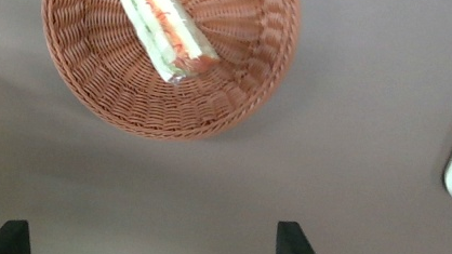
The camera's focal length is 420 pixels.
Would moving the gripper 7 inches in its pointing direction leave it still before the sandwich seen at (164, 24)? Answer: yes
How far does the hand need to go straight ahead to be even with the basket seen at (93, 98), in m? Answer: 0.362 meters
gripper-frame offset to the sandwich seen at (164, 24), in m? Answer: left by 0.010 meters, up by 0.077 meters, forward by 0.289 meters
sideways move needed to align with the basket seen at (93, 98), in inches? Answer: left by 4.1 inches
